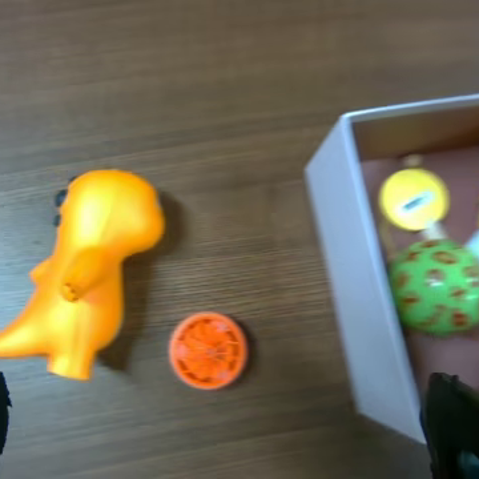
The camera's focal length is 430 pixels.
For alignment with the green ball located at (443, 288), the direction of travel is right.
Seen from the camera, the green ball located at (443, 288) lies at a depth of 26.9 cm.
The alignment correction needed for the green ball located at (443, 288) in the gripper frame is 14.1 cm to the right and 7.3 cm down.
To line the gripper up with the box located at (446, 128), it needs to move 16.4 cm to the right.
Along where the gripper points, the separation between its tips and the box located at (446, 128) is 24.2 cm.
